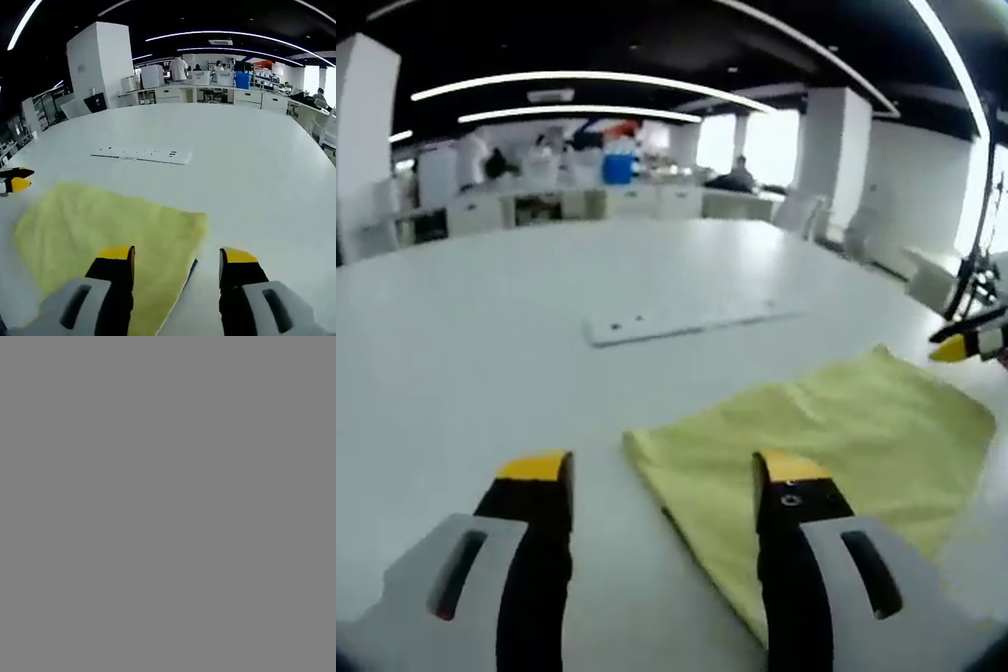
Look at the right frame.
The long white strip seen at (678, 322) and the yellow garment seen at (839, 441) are 220 millimetres apart.
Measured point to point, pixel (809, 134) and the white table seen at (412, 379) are 5026 millimetres apart.
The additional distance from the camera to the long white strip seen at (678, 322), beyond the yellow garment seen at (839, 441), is 144 millimetres.
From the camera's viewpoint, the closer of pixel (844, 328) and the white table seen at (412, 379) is the white table seen at (412, 379).
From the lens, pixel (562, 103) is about 4520 millimetres away.
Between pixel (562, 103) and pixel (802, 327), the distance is 6859 millimetres.
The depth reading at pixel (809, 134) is 3401 millimetres.
